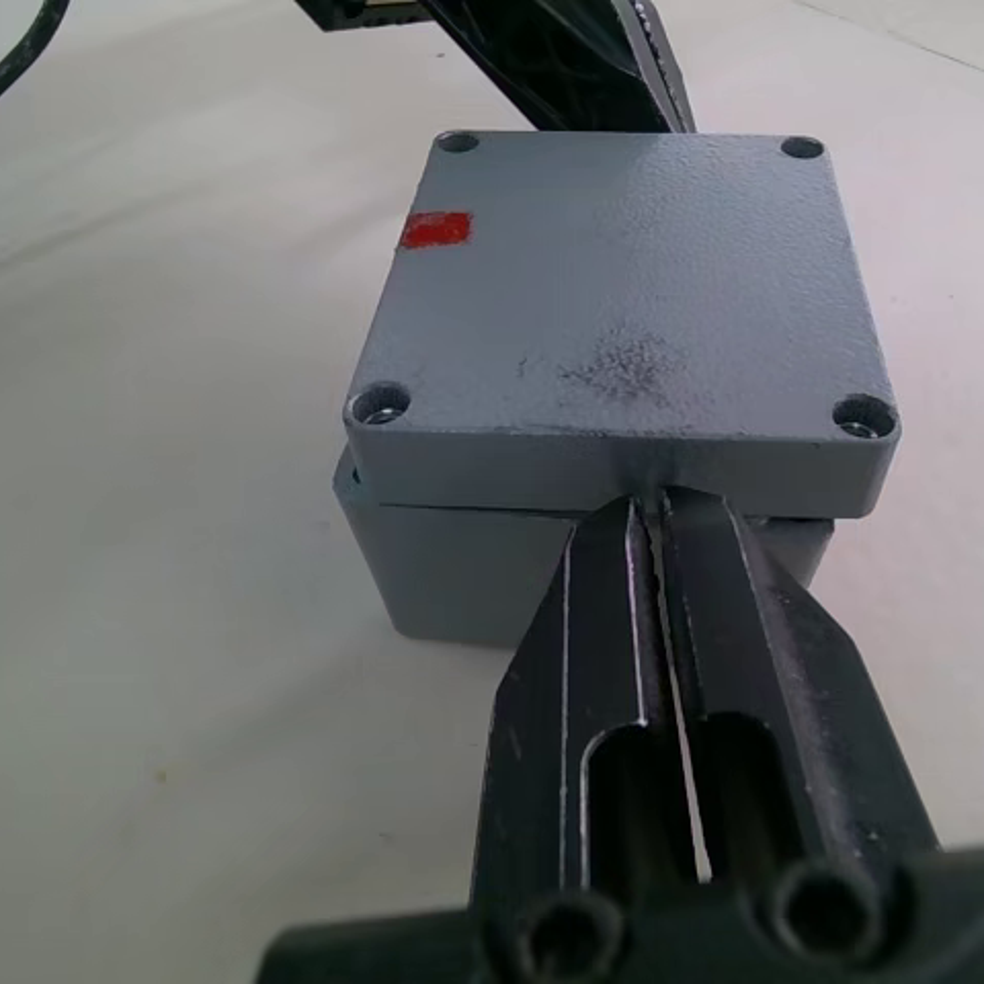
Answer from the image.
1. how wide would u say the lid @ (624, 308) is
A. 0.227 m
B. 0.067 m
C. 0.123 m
B. 0.067 m
